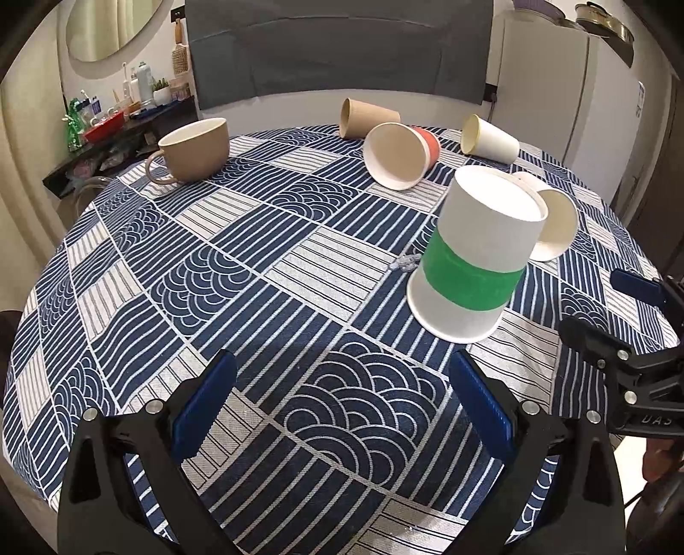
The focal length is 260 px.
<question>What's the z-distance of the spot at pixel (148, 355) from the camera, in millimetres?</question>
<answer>The camera is 142 millimetres from the spot at pixel (148, 355).</answer>
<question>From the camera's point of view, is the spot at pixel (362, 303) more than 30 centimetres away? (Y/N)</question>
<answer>N</answer>
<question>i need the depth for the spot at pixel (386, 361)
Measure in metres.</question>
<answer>Its depth is about 0.149 metres.</answer>
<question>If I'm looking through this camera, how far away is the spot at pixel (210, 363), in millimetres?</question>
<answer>It's roughly 91 millimetres from the lens.</answer>
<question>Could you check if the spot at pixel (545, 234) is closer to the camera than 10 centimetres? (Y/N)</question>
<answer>N</answer>
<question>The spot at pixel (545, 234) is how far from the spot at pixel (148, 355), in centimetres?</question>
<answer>Somewhere around 36.7 centimetres.</answer>
